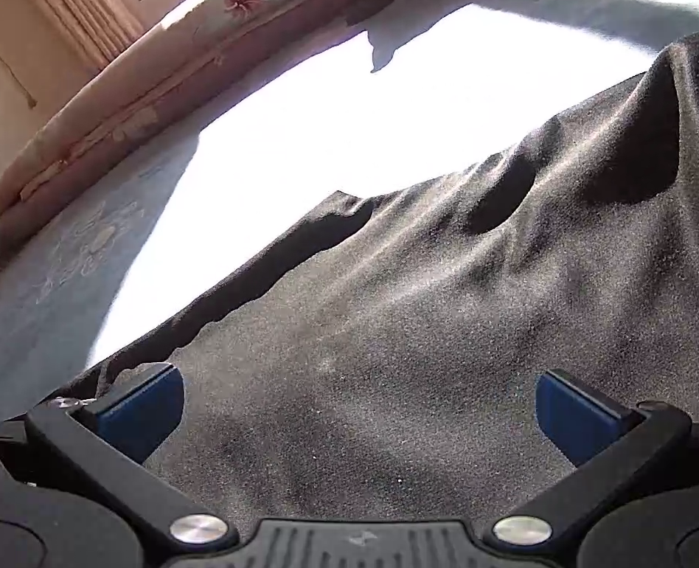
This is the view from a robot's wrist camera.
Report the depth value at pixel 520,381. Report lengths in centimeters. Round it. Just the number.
19
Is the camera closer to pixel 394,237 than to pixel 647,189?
no
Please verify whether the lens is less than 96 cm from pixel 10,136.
no
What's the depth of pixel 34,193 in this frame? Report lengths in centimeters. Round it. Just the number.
127
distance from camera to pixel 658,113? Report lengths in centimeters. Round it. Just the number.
20
